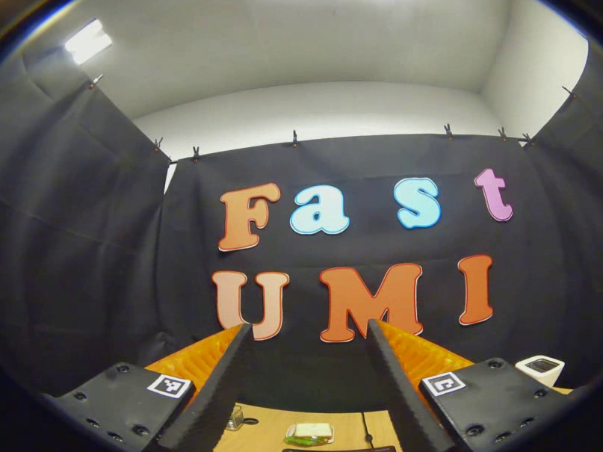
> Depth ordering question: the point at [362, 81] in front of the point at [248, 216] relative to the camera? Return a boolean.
false
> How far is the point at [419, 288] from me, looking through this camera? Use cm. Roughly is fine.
62
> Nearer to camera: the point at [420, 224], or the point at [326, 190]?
point at [420, 224]
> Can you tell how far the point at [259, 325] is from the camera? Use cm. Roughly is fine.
68
